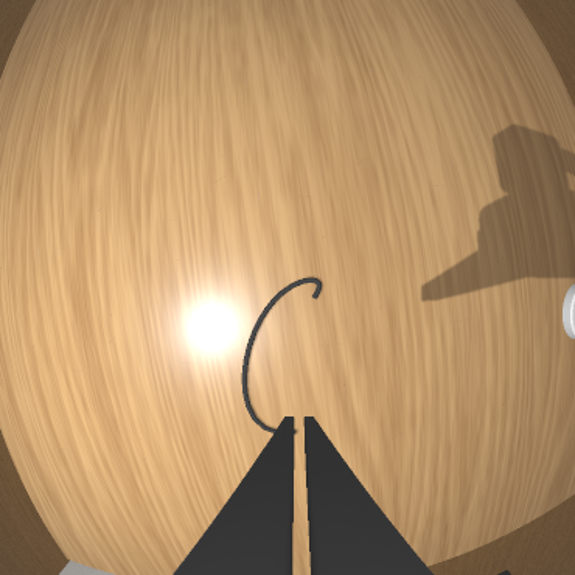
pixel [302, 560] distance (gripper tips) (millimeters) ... 426
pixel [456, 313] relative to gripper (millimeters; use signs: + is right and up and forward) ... 190, 24, 221
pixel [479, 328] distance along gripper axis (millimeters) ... 222
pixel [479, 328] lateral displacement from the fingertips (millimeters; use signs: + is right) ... 226
